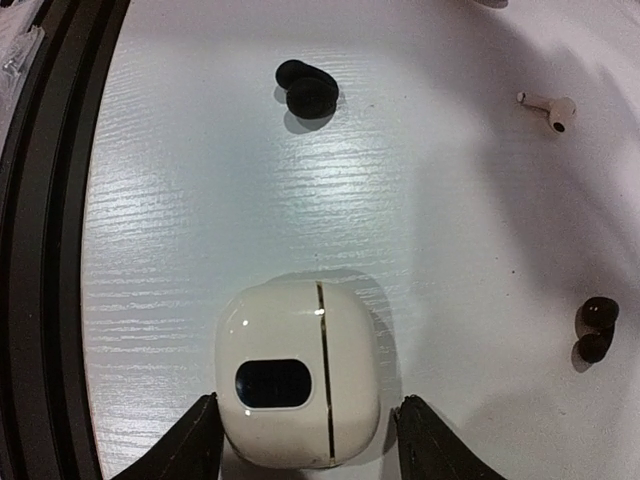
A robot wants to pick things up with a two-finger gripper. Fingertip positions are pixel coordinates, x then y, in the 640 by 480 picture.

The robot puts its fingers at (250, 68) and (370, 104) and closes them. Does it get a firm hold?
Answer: Yes

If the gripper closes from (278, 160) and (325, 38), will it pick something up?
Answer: No

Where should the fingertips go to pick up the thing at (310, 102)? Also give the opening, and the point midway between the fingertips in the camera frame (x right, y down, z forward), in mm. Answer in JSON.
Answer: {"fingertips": [[236, 61], [383, 126]], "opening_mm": 69, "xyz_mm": [-2, -60, 128]}

